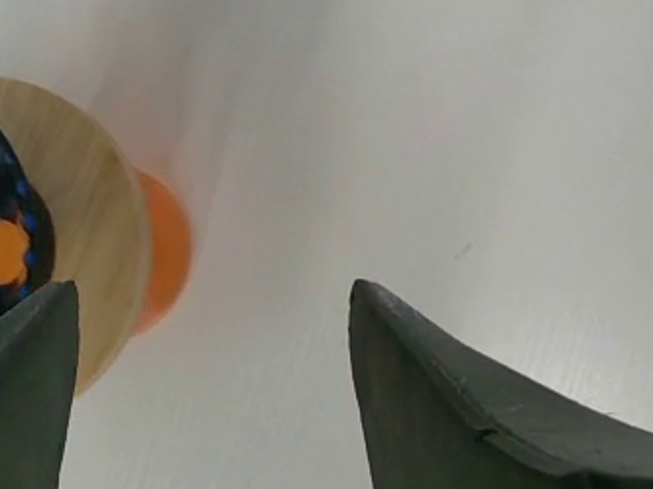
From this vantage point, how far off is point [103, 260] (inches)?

9.5

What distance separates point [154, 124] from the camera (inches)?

15.2

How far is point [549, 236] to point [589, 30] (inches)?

3.9

